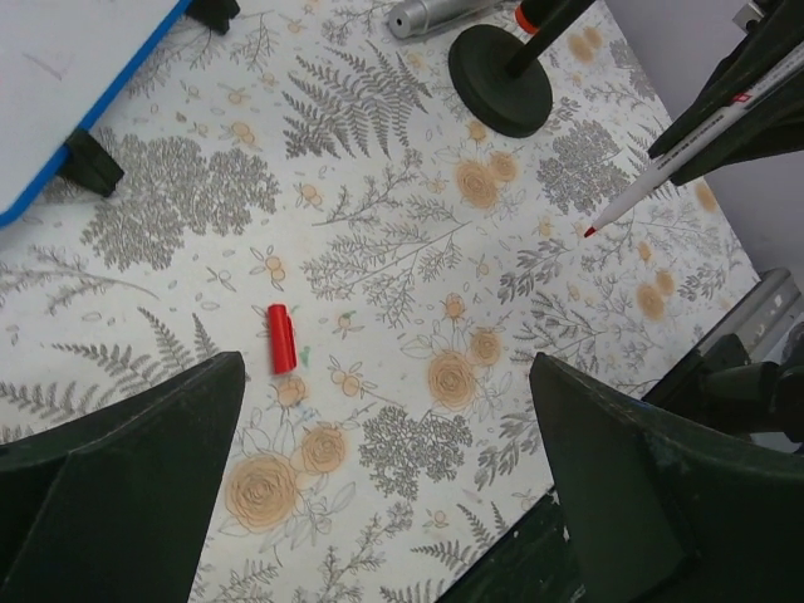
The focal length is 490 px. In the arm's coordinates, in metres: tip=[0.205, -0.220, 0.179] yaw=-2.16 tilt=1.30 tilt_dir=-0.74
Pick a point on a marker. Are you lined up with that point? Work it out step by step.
Marker: pixel (724, 118)
Where the gripper would land if lowered vertically: (254, 429)
Offset right in the image ≈ 0.126 m
Offset up in the image ≈ 0.108 m
Image right, in the arm's axes = (cos(yaw), sin(yaw)) = (cos(-2.16), sin(-2.16)) = (-0.556, -0.831)
Image up, in the arm's axes = (-sin(yaw), cos(yaw)) = (0.831, -0.556)
Move = offset right * image right + offset up * image up = 0.126 * (-0.556, -0.831) + 0.108 * (0.831, -0.556) = (0.020, -0.165) m
New position = tip + move = (0.205, -0.220) + (0.020, -0.165) = (0.225, -0.385) m
Length of the move = sqrt(0.020^2 + (-0.165)^2) = 0.166 m
Lined up (within 0.02 m)? 0.166 >= 0.02, so no
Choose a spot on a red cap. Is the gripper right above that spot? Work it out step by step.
Red cap: pixel (280, 327)
Where the gripper would land if lowered vertically: (254, 429)
Offset right in the image ≈ 0.006 m
Offset up in the image ≈ 0.058 m
Image right, in the arm's axes = (cos(yaw), sin(yaw)) = (cos(-2.16), sin(-2.16)) = (-0.556, -0.831)
Image up, in the arm's axes = (-sin(yaw), cos(yaw)) = (0.831, -0.556)
Move = offset right * image right + offset up * image up = 0.006 * (-0.556, -0.831) + 0.058 * (0.831, -0.556) = (0.045, -0.037) m
New position = tip + move = (0.205, -0.220) + (0.045, -0.037) = (0.250, -0.257) m
Length of the move = sqrt(0.045^2 + (-0.037)^2) = 0.058 m
Lined up (within 0.02 m)? 0.058 >= 0.02, so no
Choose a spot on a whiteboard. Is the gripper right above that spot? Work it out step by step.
Whiteboard: pixel (65, 49)
Where the gripper would land if lowered vertically: (254, 429)
Offset right in the image ≈ -0.128 m
Offset up in the image ≈ 0.173 m
Image right, in the arm's axes = (cos(yaw), sin(yaw)) = (cos(-2.16), sin(-2.16)) = (-0.556, -0.831)
Image up, in the arm's axes = (-sin(yaw), cos(yaw)) = (0.831, -0.556)
Move = offset right * image right + offset up * image up = -0.128 * (-0.556, -0.831) + 0.173 * (0.831, -0.556) = (0.215, 0.010) m
New position = tip + move = (0.205, -0.220) + (0.215, 0.010) = (0.420, -0.210) m
Length of the move = sqrt(0.215^2 + 0.010^2) = 0.215 m
Lined up (within 0.02 m)? 0.215 >= 0.02, so no
